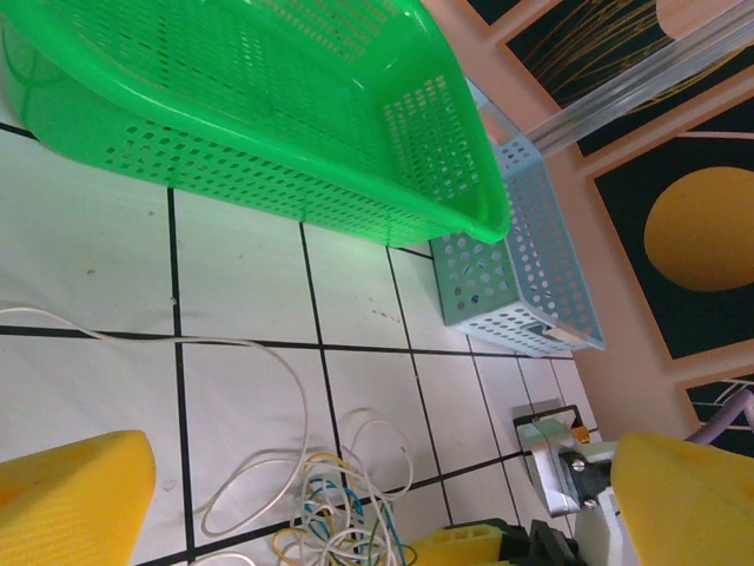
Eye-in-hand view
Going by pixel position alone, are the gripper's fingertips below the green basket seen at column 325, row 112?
yes
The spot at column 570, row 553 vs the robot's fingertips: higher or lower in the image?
lower
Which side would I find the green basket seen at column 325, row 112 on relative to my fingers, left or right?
left
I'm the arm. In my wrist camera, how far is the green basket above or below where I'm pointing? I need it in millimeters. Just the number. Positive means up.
25
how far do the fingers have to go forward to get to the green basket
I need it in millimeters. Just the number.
379
